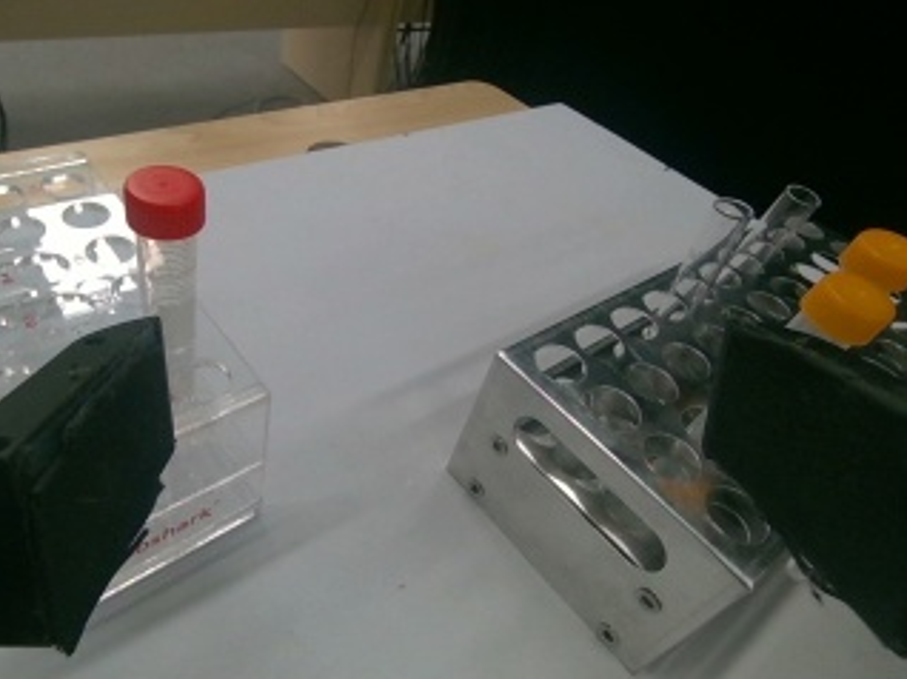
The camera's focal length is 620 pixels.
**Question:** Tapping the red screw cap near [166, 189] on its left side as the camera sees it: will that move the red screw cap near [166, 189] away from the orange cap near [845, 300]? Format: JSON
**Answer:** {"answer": "no"}

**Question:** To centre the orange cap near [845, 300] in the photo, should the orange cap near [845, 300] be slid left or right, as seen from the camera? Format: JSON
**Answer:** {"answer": "left"}

